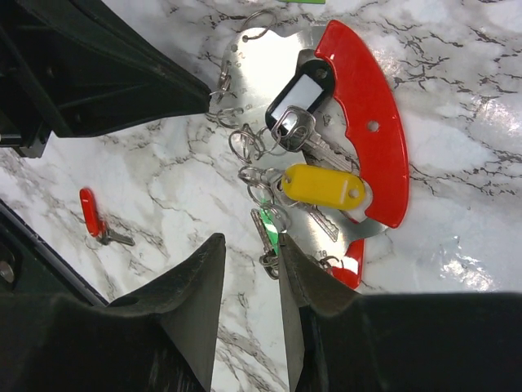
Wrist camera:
Prompt: Suppose a haze effect is added that grows stronger toward the bottom of the picture; which of the red curved handle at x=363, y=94 or the yellow-headed key at x=308, y=184 looks hazier?
Response: the yellow-headed key

Prompt: In a right-to-left scan of the image, is the red curved handle met after or before the midpoint?
Response: before

